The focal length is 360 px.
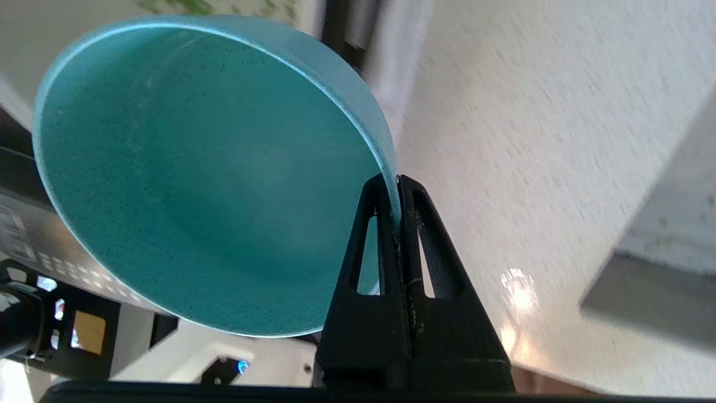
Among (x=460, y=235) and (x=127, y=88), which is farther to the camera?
(x=460, y=235)

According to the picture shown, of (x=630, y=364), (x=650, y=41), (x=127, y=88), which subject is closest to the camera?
(x=127, y=88)

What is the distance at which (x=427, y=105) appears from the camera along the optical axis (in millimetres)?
361

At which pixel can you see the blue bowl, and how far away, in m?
(206,184), 0.173 m

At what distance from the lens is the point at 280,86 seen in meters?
0.15

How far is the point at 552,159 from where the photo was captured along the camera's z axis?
0.36 metres

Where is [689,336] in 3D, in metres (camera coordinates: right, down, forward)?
(0.375, 0.151, 0.404)

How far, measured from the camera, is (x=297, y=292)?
17.5cm

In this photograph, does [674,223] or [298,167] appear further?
[674,223]

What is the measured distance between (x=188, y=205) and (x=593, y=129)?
361 millimetres

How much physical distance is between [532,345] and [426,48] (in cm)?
36.5

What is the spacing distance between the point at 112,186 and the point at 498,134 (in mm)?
329

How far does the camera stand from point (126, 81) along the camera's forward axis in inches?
5.26

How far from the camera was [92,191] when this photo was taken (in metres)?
0.14

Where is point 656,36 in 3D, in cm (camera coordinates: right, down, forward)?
(26.0, -14.6, 31.0)

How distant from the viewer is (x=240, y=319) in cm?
16.2

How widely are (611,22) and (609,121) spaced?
87 mm

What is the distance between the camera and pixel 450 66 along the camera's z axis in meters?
0.34
